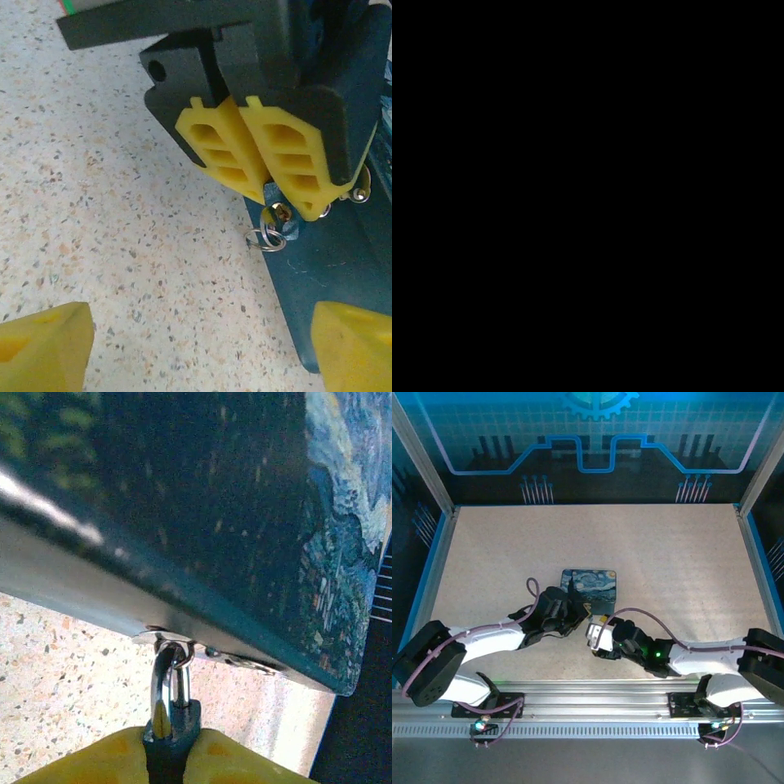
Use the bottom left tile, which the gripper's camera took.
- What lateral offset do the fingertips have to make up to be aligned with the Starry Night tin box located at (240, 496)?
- right: 1.0 cm
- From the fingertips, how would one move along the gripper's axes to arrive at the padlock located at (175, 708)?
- right: 0.2 cm, up: 1.5 cm and back: 0.2 cm
